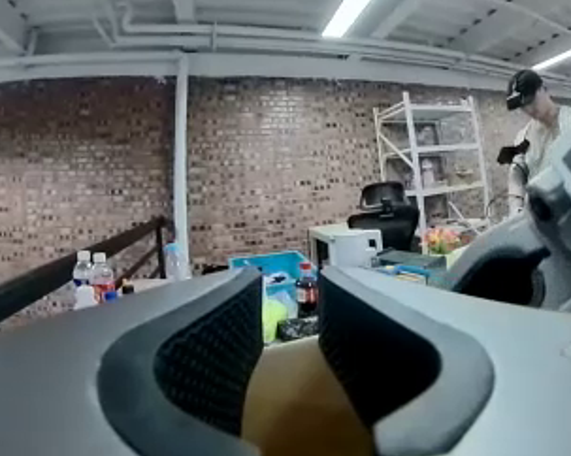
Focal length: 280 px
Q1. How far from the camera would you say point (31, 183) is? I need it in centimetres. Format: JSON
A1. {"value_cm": 225.4}

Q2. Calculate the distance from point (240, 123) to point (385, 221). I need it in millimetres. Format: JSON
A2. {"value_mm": 1663}

